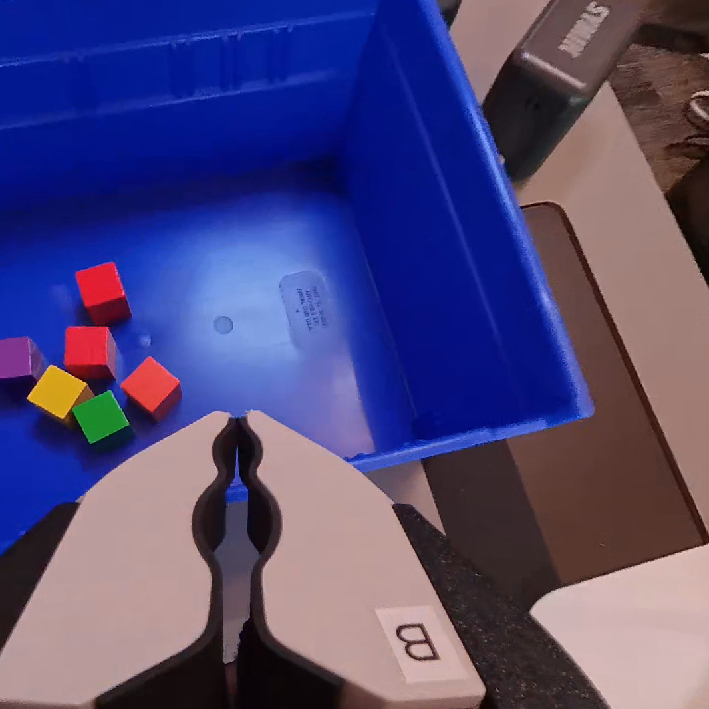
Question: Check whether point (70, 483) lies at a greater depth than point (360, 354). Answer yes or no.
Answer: no

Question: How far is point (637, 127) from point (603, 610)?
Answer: 1460 millimeters

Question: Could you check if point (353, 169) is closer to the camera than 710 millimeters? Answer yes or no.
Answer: yes

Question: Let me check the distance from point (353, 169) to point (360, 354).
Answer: 102 millimeters

